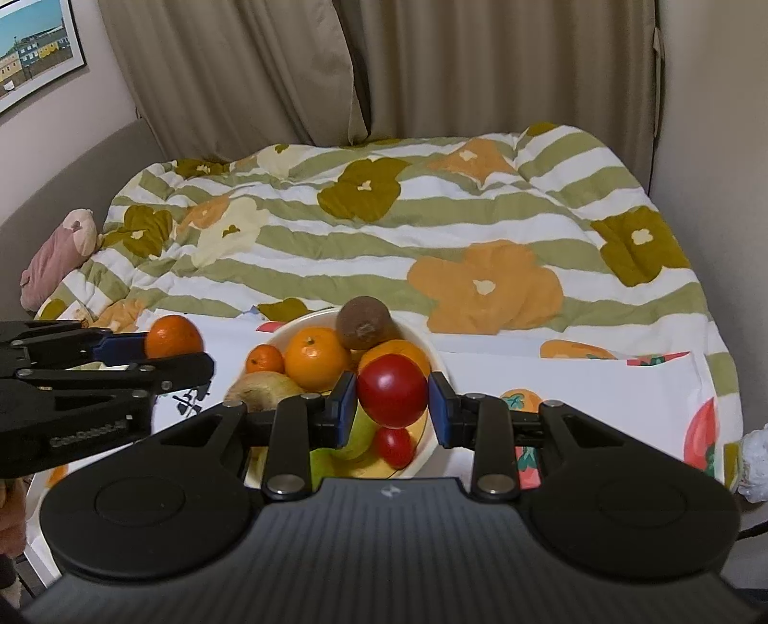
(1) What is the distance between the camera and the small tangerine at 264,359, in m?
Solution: Somewhere near 0.301 m.
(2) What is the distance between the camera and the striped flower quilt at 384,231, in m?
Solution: Somewhere near 0.805 m.
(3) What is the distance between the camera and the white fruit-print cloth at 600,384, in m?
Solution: Somewhere near 0.274 m.
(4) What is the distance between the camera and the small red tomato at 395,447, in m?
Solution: Somewhere near 0.247 m.
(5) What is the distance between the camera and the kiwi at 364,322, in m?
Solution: Somewhere near 0.285 m.
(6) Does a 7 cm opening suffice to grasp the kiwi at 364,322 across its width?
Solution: Yes
